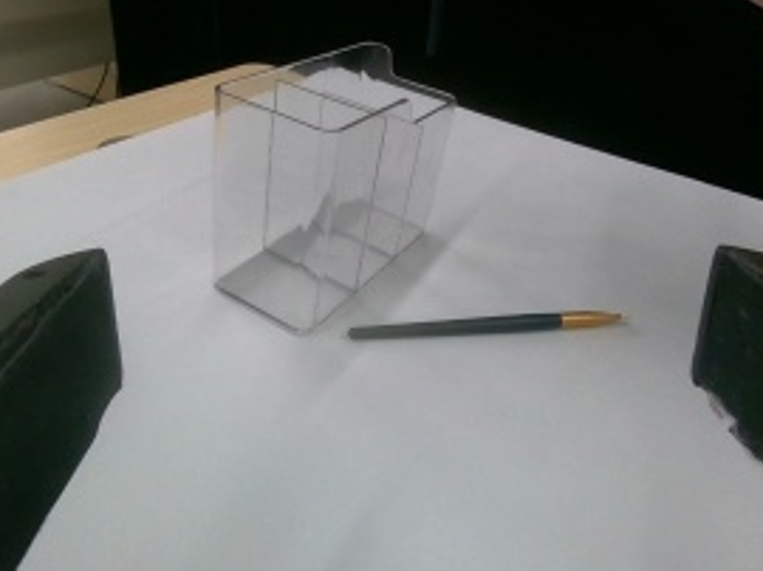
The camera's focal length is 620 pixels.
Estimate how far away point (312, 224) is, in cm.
25.3
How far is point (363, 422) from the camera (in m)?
0.242
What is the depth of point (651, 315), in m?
0.329
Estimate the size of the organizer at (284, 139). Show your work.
Actual span ≈ 13.5 cm
Edge pixels: (334, 52), (334, 309)
Span in pixels = 309 - 52 = 257 px
